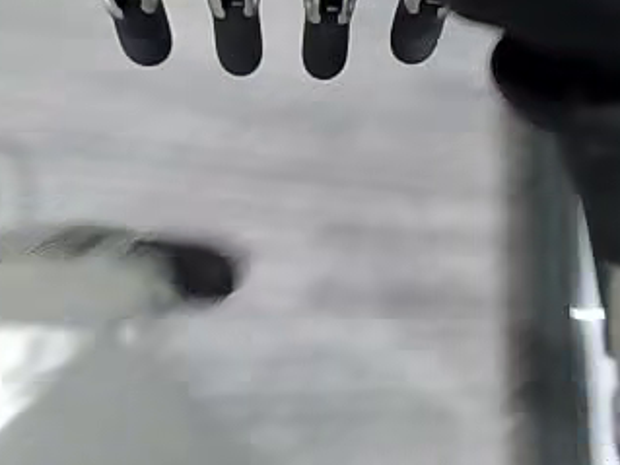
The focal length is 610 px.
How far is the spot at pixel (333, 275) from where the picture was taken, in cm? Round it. 66 cm
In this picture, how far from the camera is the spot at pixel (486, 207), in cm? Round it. 74 cm
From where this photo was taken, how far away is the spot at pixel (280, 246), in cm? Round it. 65 cm
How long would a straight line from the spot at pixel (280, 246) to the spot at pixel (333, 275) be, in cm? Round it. 7 cm
